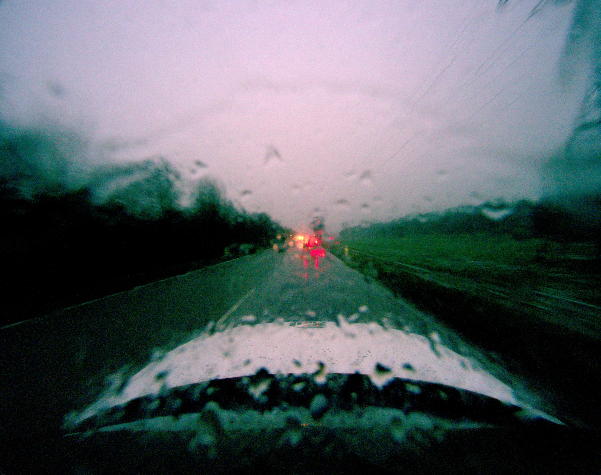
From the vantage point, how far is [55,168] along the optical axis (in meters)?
9.12

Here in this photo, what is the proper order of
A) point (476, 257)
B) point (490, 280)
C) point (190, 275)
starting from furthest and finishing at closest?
1. point (476, 257)
2. point (490, 280)
3. point (190, 275)

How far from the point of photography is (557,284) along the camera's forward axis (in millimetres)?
10008

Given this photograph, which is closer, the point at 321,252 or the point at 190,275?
the point at 190,275

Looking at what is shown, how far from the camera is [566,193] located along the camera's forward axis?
61.6 ft

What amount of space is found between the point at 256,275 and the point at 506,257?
96.4 feet

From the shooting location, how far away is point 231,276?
9.19 metres

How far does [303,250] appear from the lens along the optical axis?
74.4 feet

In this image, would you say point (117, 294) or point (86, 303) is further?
point (117, 294)

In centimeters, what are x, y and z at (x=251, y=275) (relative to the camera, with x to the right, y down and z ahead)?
(-224, 162, 939)

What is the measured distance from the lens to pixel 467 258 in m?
24.4

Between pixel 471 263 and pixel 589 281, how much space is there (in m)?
9.07

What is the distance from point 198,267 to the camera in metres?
12.1

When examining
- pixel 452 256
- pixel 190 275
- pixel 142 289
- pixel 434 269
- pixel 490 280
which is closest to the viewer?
pixel 142 289

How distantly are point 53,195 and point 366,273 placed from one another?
13352 mm

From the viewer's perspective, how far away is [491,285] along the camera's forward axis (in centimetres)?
1093

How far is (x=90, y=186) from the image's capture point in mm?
10329

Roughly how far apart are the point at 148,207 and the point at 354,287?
16.9 m

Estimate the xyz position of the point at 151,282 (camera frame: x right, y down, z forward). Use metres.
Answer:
(-5.44, 1.62, 7.95)

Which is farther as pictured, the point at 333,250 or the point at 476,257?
the point at 476,257

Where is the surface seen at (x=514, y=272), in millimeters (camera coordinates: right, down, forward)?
(12257, 2120, 13166)

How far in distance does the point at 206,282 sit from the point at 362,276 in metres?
5.83

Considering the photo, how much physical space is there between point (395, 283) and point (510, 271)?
1178 centimetres
